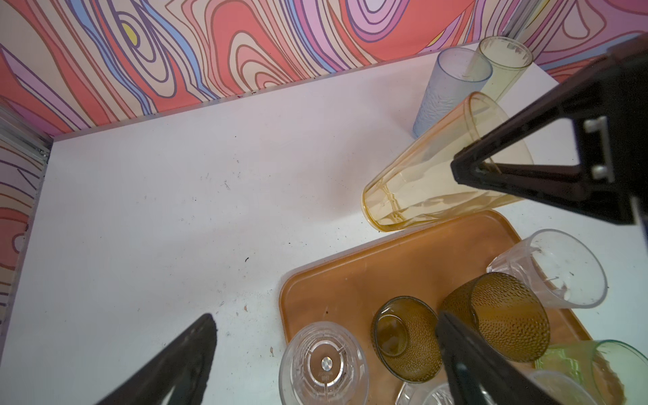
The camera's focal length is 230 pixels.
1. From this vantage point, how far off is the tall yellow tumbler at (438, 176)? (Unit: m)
approx. 0.181 m
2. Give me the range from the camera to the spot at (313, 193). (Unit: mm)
approx. 404 mm
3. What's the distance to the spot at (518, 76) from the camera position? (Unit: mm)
approx. 357 mm
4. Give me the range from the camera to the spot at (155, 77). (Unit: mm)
approx. 460 mm
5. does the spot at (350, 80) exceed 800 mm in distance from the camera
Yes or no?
no
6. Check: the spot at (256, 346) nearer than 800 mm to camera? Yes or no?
yes
